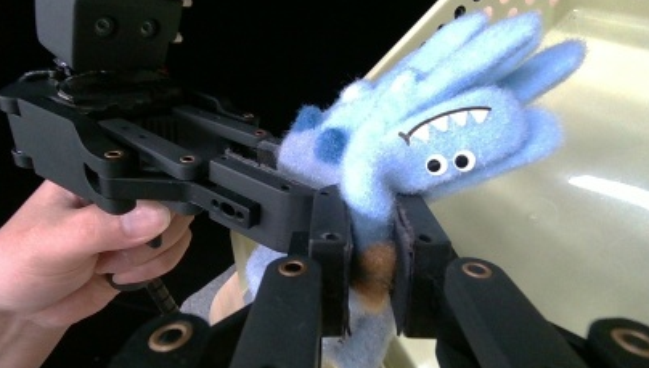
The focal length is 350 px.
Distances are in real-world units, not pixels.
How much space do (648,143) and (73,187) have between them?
0.270 m

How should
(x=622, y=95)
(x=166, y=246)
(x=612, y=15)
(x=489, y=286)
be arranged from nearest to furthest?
(x=489, y=286) → (x=166, y=246) → (x=622, y=95) → (x=612, y=15)

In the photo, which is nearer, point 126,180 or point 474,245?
point 126,180

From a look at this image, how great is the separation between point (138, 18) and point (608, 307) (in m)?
0.252

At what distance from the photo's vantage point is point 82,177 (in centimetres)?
12.3

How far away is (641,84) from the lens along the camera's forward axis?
196mm

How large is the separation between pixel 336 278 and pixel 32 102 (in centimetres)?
13.6

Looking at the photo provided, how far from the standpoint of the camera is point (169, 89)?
0.556ft

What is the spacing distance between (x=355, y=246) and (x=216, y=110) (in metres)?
0.122

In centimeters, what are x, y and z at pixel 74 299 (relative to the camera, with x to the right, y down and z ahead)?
(-12.6, 5.8, 17.5)

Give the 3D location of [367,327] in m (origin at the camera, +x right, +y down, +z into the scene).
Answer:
(0.011, 0.037, 0.088)

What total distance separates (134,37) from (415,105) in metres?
0.136

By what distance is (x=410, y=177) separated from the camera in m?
0.089

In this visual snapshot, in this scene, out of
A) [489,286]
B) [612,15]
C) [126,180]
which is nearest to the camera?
[489,286]

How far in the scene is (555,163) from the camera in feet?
0.679

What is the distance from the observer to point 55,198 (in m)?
0.158

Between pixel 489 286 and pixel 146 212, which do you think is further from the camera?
pixel 146 212

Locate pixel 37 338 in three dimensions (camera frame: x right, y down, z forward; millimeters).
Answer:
(-153, 82, 185)

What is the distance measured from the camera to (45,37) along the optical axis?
14.3 cm

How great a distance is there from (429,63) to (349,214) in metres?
0.050

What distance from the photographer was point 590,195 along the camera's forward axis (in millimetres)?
187

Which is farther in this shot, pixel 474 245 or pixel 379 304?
pixel 474 245

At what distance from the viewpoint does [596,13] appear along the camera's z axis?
23.1 cm
